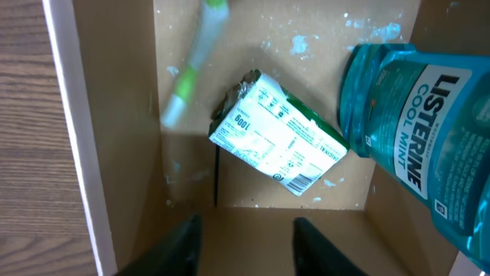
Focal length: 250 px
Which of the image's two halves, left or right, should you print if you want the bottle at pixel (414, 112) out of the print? Left
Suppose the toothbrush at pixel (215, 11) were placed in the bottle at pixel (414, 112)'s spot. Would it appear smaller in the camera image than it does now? No
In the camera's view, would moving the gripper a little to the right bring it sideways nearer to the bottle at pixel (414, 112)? Yes
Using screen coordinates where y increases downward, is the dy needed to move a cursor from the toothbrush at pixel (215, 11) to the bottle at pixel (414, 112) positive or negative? Positive
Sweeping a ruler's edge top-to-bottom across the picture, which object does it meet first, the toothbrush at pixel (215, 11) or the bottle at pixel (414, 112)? The toothbrush
